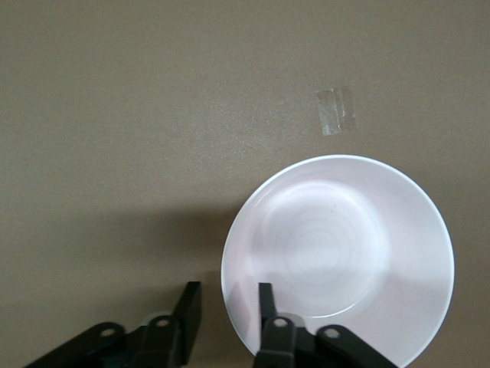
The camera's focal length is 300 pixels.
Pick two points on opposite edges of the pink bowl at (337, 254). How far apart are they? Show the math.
True size ≈ 12.0 cm
Opposite edges: (224, 247), (454, 269)
Apparent size = √((454 - 224)² + (269 - 247)²) = 231 px
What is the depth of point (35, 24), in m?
0.18
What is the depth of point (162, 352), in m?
0.09
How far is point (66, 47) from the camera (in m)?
0.18
